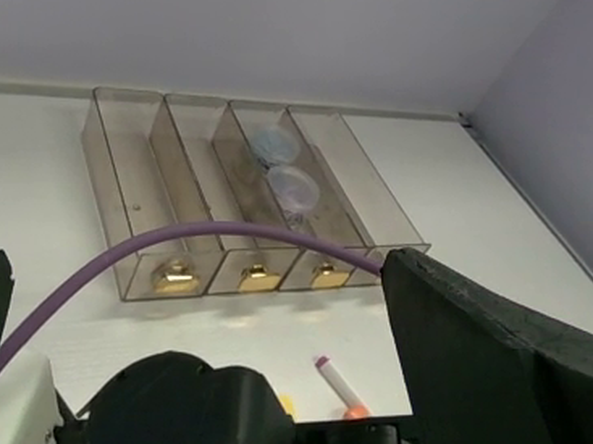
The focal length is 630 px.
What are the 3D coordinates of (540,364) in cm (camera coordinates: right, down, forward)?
(3.0, 1.8, 8.4)

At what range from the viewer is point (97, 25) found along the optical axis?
68.7cm

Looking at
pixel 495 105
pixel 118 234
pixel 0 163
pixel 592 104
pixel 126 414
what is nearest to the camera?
pixel 126 414

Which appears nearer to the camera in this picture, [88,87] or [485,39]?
[88,87]

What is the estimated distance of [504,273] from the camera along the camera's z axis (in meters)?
0.808

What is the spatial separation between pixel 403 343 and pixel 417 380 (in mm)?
12

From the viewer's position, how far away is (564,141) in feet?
3.188

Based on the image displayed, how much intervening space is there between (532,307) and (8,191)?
60.0cm

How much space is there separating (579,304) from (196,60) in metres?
0.564

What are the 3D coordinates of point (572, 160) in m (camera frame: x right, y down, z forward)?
(0.396, -0.090, 0.961)

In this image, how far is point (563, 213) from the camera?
3.212 ft

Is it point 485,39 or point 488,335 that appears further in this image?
point 485,39

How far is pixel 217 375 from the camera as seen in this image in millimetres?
236

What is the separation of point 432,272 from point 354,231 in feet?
1.744

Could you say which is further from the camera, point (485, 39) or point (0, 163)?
point (485, 39)

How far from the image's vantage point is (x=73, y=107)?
0.671m

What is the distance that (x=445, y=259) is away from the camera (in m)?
0.777

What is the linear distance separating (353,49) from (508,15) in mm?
251

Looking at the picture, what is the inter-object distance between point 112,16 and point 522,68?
651mm

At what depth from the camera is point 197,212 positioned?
0.579 metres

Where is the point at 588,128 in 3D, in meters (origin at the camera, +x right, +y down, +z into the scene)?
(0.411, -0.134, 0.942)

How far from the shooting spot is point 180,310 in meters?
0.554

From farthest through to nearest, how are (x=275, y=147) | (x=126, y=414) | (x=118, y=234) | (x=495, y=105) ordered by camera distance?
(x=495, y=105), (x=275, y=147), (x=118, y=234), (x=126, y=414)
